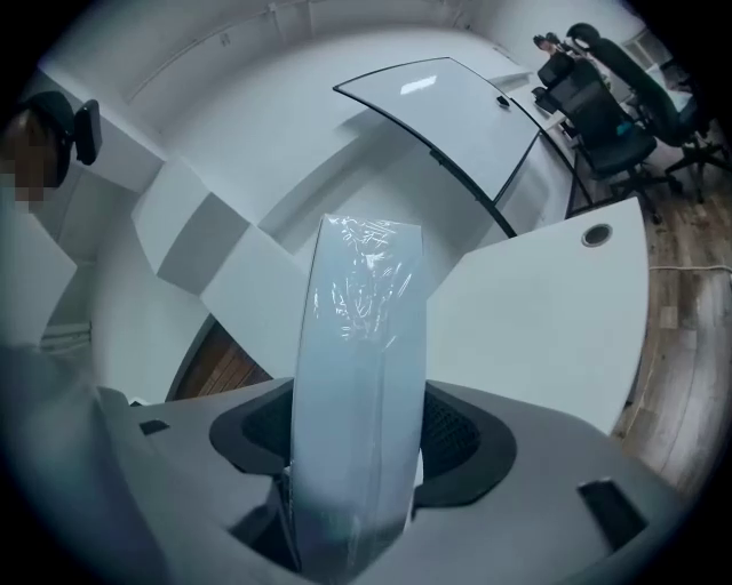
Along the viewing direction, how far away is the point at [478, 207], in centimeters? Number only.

86.6

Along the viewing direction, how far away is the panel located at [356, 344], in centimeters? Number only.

8.3

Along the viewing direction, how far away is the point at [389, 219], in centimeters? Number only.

82.4

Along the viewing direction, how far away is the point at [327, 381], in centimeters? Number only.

7.8

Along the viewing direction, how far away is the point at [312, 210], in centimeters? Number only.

79.5

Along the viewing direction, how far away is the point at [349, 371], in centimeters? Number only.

8.0

